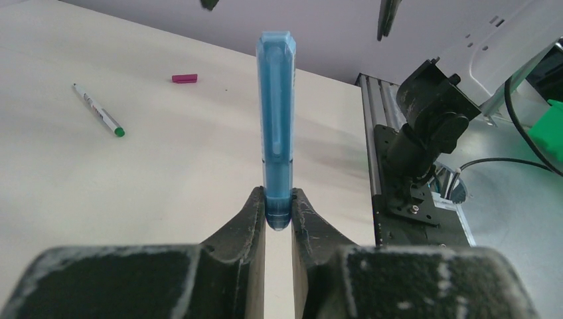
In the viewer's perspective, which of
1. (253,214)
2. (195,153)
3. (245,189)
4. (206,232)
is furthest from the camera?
(195,153)

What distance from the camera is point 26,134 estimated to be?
32.4 centimetres

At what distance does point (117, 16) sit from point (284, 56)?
0.729m

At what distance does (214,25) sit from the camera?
0.631 m

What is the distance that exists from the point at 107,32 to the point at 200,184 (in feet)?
1.384

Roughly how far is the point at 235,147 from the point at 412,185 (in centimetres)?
24.8

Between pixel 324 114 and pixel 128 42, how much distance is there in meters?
0.394

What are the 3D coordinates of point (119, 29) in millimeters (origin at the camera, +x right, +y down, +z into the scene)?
(-326, -260, 561)

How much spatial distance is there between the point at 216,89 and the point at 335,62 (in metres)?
0.308

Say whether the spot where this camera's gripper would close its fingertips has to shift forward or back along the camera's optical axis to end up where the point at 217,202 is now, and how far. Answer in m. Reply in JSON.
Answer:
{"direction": "forward", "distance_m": 0.166}

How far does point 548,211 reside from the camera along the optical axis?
43.8 cm

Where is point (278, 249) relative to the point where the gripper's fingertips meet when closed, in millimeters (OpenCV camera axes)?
(-3, 73, 141)

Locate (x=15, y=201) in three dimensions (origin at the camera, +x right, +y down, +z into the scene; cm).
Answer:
(-25.1, 3.9, 26.5)

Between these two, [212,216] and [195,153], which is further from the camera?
[195,153]

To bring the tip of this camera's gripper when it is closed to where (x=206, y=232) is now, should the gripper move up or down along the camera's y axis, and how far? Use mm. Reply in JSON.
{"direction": "down", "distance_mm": 55}

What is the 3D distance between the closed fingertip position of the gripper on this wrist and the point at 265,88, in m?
0.065

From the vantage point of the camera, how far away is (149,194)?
0.997 feet

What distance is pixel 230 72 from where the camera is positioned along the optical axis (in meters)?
0.534

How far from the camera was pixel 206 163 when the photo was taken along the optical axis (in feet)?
1.161

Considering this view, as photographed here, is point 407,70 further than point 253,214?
Yes

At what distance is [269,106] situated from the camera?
103 mm

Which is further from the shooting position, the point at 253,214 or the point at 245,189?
the point at 245,189

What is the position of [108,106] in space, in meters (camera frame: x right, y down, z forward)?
(-0.242, -0.075, 0.392)

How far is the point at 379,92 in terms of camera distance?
2.005 feet

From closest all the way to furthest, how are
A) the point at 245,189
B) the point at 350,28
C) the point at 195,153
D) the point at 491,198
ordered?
the point at 245,189
the point at 195,153
the point at 491,198
the point at 350,28

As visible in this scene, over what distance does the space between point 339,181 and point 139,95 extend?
31.9 cm

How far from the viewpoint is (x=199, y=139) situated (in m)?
0.383
